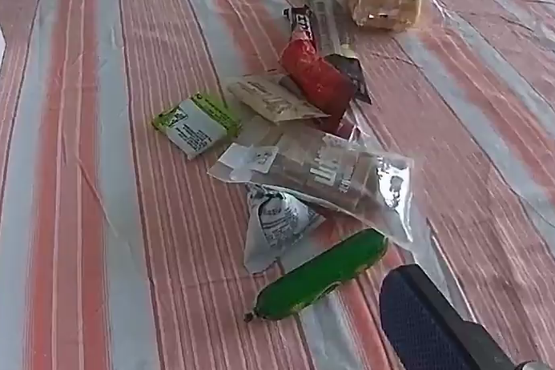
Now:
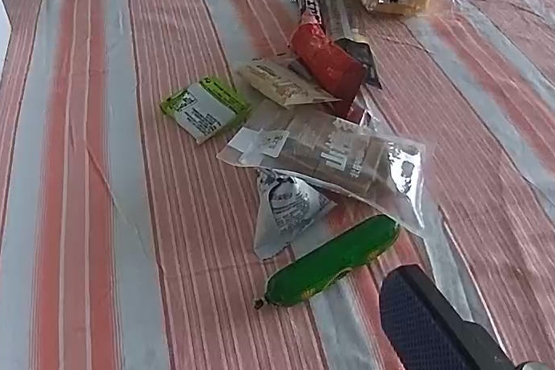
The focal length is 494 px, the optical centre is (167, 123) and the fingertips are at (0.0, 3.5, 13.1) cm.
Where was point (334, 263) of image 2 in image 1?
[323, 277]
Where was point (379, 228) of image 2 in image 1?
[367, 242]
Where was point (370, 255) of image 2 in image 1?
[358, 269]
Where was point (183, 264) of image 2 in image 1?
[174, 278]
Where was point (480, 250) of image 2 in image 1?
[468, 263]
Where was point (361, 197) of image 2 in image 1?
[350, 212]
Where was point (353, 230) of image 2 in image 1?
[342, 244]
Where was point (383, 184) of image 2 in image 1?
[371, 199]
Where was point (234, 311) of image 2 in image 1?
[224, 325]
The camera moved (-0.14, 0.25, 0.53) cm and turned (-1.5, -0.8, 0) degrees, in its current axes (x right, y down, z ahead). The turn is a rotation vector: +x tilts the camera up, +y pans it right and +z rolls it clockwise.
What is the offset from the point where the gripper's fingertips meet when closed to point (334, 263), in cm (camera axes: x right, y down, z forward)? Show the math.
Match in image 1: (323, 277)
Lens distortion: too large to triangulate
Estimated depth ~ 26.9 cm
Right of the camera ~ 9.7 cm
Down from the camera ~ 8.2 cm
Offset = (right, down, depth) - fingertips = (9.7, 8.2, 26.9) - (0.0, 3.5, 13.1) = (9.7, 4.7, 13.8) cm
Is that point where the fingertips would close? no
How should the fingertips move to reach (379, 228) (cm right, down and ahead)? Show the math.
Match in image 1: (367, 242)
Lens distortion: too large to triangulate
Estimated depth ~ 28.0 cm
Right of the camera ~ 13.0 cm
Down from the camera ~ 6.5 cm
Offset = (right, down, depth) - fingertips = (13.0, 6.5, 28.0) - (0.0, 3.5, 13.1) = (13.0, 3.0, 14.9) cm
Is that point where the fingertips would close? no
